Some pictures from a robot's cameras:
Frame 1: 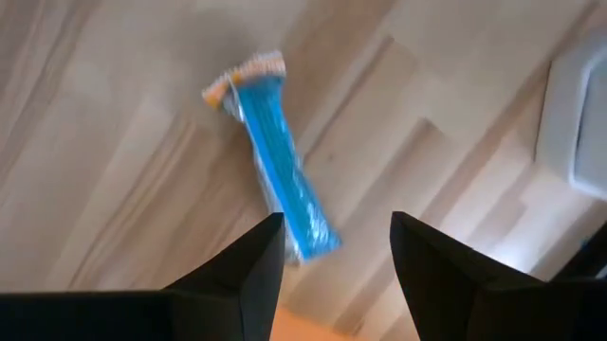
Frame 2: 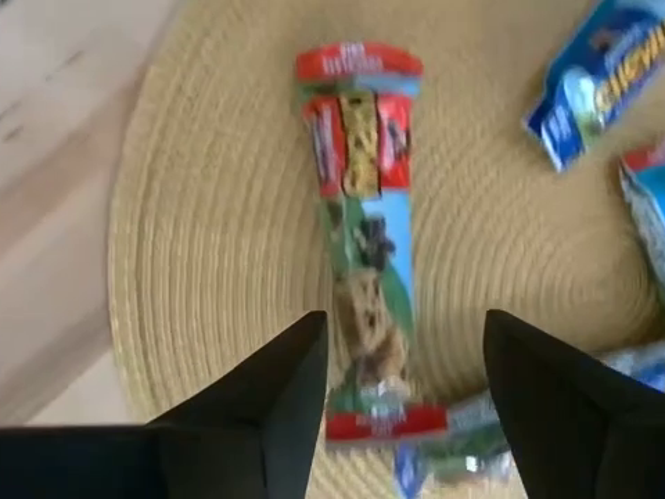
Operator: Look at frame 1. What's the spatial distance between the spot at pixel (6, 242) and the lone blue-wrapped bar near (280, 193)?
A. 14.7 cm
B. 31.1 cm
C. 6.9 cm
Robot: A.
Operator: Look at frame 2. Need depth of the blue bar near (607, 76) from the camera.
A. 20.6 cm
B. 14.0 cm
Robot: B.
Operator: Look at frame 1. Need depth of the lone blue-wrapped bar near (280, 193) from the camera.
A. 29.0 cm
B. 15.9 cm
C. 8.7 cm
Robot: B.
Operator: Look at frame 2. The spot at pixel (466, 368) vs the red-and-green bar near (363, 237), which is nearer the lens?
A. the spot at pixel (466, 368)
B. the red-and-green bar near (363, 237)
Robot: B.
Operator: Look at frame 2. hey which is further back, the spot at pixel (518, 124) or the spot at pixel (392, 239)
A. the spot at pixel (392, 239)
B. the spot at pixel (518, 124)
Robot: B.
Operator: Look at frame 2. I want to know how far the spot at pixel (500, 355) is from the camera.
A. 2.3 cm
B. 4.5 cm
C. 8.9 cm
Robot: C.
